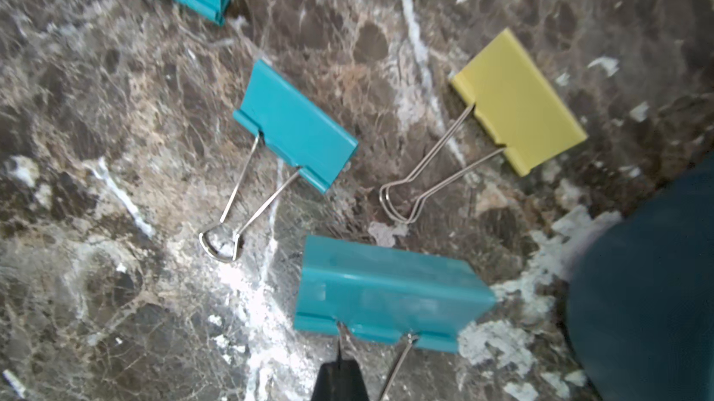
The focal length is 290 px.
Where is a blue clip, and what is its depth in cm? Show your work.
Location: (277, 114)
Opposite edges: (204, 249), (310, 101)
Span in the image = sqrt((310 - 204)^2 + (249 - 101)^2) = 182 px
Real span: about 8.0 cm
Depth = focal length * real span / span in the image = 290 * 8.0 / 182 = 12.7 cm
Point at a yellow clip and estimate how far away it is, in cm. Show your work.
Location: (522, 112)
Opposite edges: (478, 53), (554, 156)
Span in the image = sqrt((554 - 478)^2 + (156 - 53)^2) = 128 px
Real span: about 5.0 cm
Depth = focal length * real span / span in the image = 290 * 5.0 / 128 = 11.3 cm
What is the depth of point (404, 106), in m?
0.132
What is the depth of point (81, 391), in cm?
14.3
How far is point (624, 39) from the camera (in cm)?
12.8
